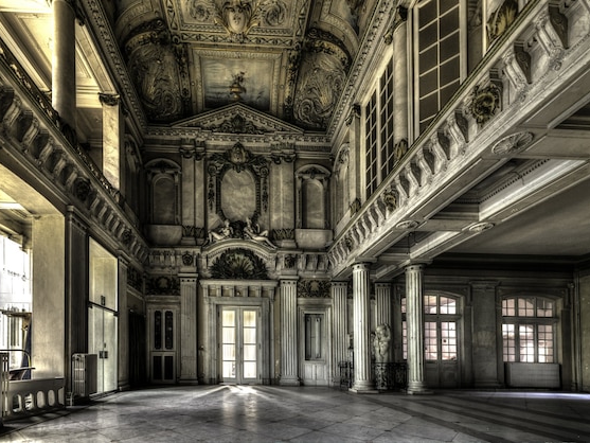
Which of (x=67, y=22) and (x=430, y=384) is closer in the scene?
(x=67, y=22)

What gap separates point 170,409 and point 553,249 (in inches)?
521

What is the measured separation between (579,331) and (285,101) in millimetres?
14038

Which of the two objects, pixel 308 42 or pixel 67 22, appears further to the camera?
pixel 308 42

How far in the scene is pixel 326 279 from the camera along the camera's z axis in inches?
845

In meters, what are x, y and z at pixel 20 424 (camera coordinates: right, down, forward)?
(-4.28, 3.16, 8.59)

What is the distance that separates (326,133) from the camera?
2206 centimetres

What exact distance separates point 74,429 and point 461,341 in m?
15.6

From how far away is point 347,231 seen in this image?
17.0 meters

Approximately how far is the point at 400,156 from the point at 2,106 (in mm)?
7424

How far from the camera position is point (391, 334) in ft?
61.0

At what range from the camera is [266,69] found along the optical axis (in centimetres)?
2090

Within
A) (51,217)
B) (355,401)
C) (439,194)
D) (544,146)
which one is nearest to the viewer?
(544,146)

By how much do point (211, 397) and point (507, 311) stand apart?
12.5 meters

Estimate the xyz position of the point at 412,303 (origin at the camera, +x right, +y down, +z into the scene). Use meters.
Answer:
(3.39, 2.37, 16.12)

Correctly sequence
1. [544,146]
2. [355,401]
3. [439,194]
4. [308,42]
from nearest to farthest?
[544,146]
[439,194]
[355,401]
[308,42]

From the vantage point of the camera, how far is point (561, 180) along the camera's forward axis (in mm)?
8489

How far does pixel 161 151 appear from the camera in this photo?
852 inches

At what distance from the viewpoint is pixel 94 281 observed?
1500 centimetres

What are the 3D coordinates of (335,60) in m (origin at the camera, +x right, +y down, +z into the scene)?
(1.40, -5.58, 19.36)

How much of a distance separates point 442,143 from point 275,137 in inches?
537

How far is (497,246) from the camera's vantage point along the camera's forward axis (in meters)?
17.3

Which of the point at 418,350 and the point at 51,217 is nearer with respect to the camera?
the point at 51,217
